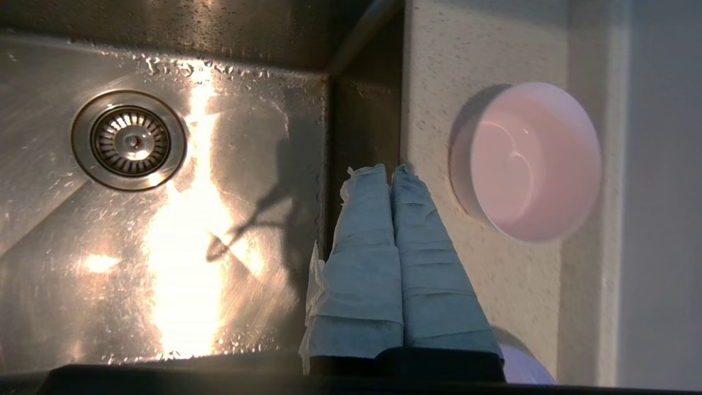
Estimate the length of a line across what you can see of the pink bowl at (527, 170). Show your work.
Real span ≈ 12.5 cm
Opposite edges: (479, 216), (587, 114)
Span in the image = √((587 - 479)² + (216 - 114)²) = 149 px
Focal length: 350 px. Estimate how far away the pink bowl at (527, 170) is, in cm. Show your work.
Depth = focal length × real span / span in the image = 350 × 12.5 / 149 = 29.4 cm
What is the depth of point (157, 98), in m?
0.40
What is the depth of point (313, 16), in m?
0.33
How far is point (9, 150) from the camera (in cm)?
35.3
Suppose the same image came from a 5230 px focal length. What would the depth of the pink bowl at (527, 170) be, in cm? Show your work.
Depth = focal length × real span / span in the image = 5230 × 12.5 / 149 = 438.8 cm
